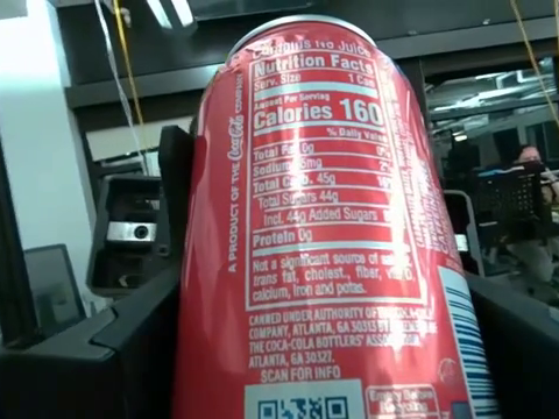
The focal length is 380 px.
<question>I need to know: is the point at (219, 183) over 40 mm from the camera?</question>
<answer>yes</answer>
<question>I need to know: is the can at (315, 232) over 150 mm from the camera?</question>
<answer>no</answer>
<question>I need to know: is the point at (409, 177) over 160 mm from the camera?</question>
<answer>no</answer>
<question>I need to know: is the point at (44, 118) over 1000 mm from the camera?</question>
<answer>yes</answer>
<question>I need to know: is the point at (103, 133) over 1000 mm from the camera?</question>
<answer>yes</answer>
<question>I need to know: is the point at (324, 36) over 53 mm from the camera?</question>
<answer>yes</answer>
